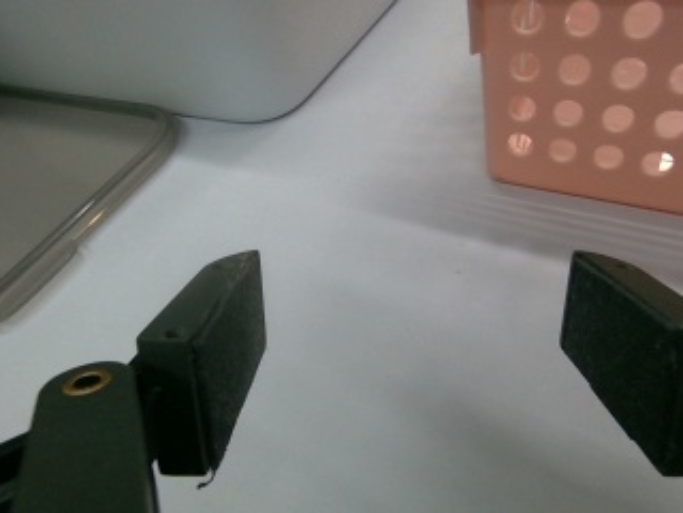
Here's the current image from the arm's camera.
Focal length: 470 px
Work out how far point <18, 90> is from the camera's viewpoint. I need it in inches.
13.2 inches
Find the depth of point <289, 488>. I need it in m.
0.128 metres
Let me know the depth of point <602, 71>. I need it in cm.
13.1 centimetres
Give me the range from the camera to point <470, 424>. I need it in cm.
12.8 centimetres
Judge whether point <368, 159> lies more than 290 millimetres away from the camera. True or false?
False
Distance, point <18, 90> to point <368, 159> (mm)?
273 millimetres
